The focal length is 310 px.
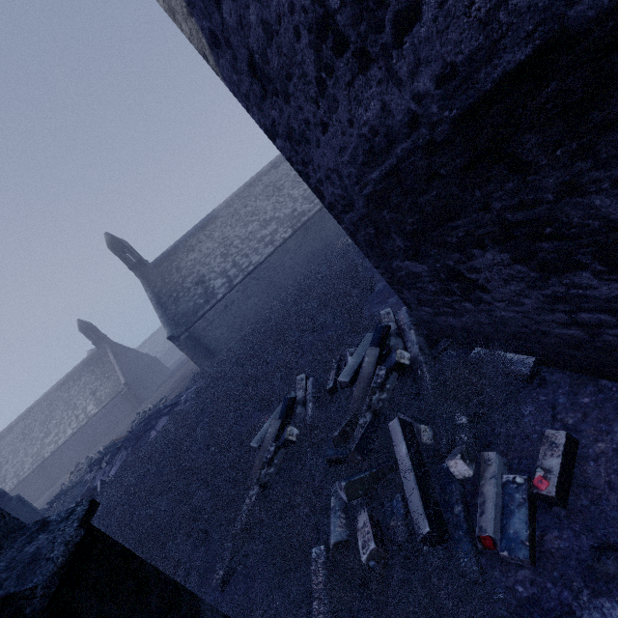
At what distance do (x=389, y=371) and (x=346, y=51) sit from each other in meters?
3.12

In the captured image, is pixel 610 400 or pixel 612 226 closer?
pixel 612 226

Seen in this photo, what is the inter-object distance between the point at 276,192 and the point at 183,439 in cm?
2173

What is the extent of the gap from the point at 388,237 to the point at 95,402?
142ft

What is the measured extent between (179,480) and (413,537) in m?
6.10

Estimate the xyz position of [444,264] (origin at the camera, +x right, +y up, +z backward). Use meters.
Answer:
(1.30, 0.43, -2.97)

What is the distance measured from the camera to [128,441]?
1493 centimetres

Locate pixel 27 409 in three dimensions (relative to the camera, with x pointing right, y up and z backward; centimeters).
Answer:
(-3593, -1288, -3944)

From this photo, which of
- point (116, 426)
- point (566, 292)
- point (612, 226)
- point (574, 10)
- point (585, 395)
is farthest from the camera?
point (116, 426)

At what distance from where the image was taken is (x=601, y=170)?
1.48 m

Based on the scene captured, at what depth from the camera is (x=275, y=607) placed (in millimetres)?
2740

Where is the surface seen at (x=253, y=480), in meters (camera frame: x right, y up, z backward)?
(-0.81, -2.49, -4.48)

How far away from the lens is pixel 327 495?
3.28m

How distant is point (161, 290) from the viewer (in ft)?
80.8

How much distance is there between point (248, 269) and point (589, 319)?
70.6 ft

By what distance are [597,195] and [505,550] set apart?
88.7 inches

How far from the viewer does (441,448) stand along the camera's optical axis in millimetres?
2977

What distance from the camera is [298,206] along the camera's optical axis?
24.2 meters

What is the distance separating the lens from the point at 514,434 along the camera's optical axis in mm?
2547

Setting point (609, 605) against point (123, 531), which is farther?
point (123, 531)

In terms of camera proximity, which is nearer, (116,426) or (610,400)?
(610,400)

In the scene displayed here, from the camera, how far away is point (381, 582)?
7.66 feet

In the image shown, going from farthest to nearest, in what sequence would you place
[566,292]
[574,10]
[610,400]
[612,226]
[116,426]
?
[116,426], [610,400], [566,292], [612,226], [574,10]
